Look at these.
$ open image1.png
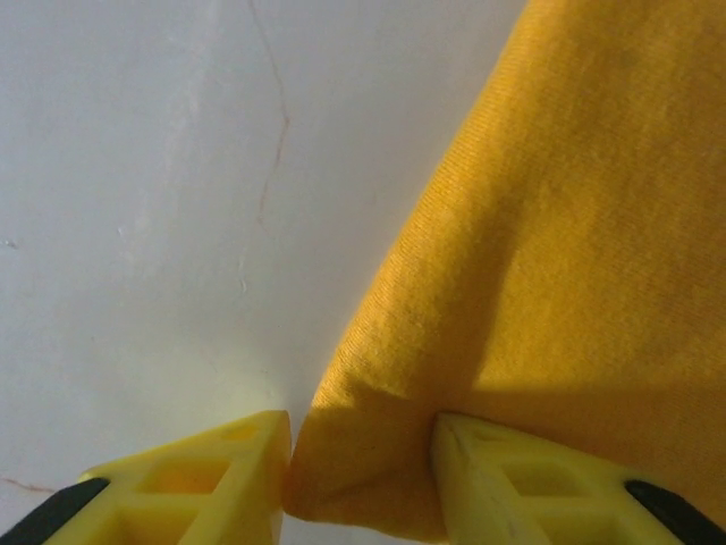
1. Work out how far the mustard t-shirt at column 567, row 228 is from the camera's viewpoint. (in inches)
2.9 inches.
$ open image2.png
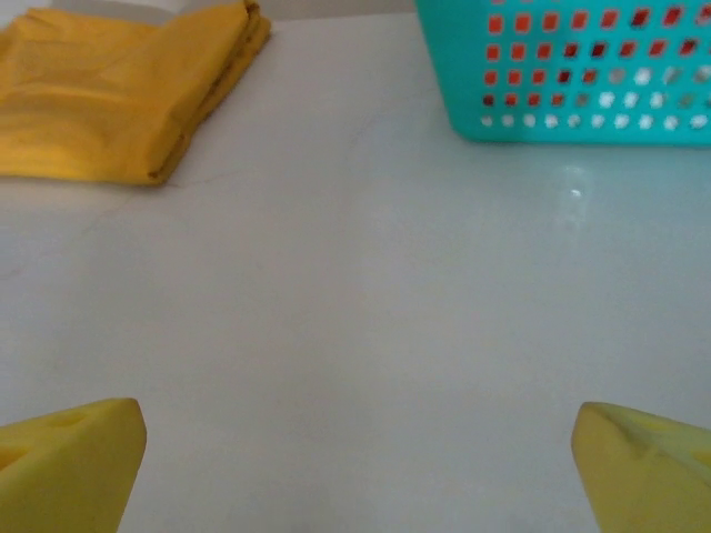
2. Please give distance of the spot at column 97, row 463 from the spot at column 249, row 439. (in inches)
3.4 inches.
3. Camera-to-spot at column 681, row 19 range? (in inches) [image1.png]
2.6 inches.
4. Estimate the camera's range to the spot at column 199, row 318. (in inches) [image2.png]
7.8 inches.
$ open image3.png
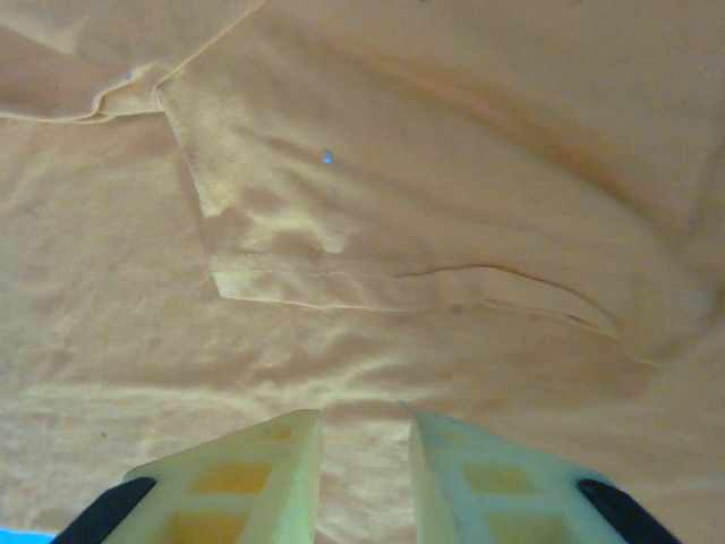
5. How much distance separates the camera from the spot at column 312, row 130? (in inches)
6.2 inches.
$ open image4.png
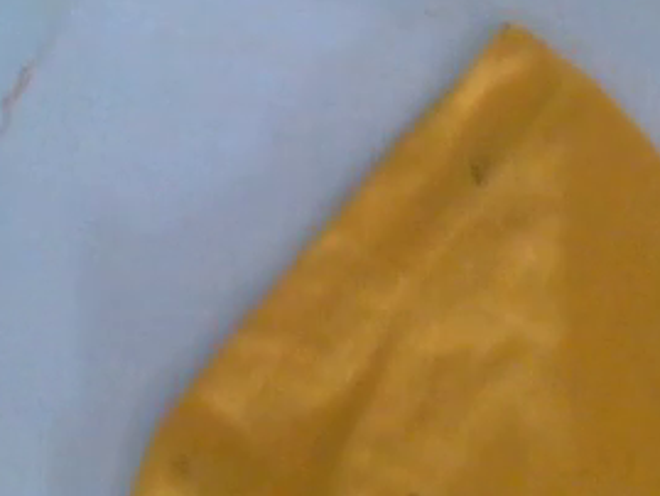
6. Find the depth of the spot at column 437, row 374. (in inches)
7.6 inches.
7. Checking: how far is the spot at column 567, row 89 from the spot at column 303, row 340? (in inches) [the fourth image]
2.7 inches.
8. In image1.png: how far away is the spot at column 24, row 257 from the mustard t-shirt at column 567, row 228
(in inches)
4.0 inches.
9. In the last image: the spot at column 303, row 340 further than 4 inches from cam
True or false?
True.
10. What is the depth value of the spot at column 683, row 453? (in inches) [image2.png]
2.6 inches.
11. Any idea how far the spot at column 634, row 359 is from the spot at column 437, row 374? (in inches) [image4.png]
1.5 inches.
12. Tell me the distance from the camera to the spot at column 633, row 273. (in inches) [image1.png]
2.9 inches.
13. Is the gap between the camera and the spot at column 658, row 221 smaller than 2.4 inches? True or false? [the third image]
False.
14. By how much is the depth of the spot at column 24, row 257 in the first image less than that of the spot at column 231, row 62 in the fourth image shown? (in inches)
4.0 inches.
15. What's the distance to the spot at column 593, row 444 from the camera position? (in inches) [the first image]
3.3 inches.
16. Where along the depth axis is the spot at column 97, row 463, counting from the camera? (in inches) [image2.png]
3.0 inches.
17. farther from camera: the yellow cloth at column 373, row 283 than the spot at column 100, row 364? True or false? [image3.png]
False.
